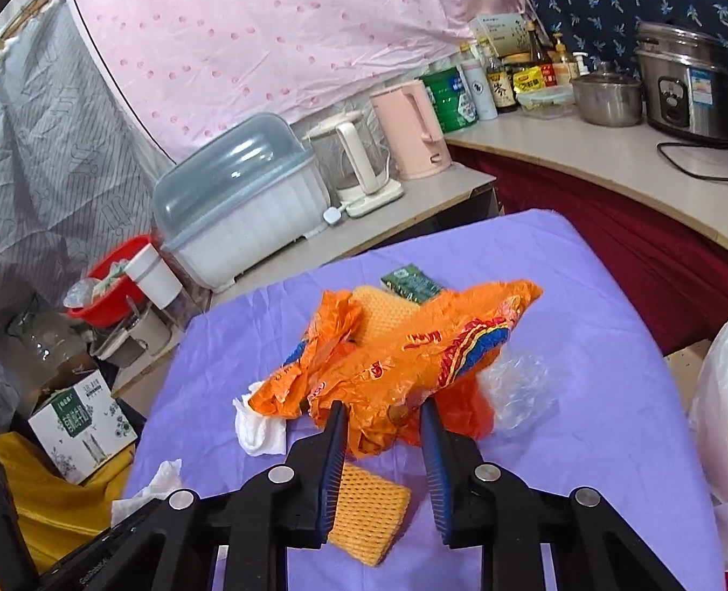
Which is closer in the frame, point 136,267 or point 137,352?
point 136,267

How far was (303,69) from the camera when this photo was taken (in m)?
0.725

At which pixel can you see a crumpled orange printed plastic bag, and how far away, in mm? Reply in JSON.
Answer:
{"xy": [425, 355], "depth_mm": 124}

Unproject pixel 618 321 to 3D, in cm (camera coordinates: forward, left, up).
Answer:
(25.9, -24.9, -1.9)

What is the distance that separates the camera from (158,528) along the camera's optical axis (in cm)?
5.0

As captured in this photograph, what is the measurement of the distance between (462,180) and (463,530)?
2.415 ft

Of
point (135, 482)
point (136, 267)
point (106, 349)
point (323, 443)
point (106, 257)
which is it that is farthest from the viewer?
point (106, 257)

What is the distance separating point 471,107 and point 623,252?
1.885 feet

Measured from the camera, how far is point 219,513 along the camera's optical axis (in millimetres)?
63

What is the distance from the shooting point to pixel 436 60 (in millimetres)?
830

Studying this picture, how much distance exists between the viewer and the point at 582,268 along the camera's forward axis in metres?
0.328

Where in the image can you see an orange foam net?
[366,511]

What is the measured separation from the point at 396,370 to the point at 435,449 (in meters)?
0.042

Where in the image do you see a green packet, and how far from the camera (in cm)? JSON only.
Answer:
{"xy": [412, 282], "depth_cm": 34.0}

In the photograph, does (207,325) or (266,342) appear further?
(207,325)

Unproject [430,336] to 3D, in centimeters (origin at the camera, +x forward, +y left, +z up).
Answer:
(13.3, -2.7, -1.6)

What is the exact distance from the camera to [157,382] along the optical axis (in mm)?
683

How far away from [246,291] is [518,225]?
54.9 cm

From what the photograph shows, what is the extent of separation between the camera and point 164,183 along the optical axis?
655 millimetres

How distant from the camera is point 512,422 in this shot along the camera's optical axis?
0.660 feet
